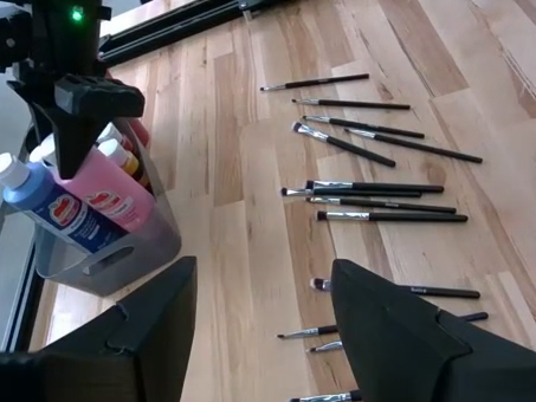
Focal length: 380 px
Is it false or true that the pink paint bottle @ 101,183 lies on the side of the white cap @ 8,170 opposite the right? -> False
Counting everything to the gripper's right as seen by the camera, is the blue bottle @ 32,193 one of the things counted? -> No
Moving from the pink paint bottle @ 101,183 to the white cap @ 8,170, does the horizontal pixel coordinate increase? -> No
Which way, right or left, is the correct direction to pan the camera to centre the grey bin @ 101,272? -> Left
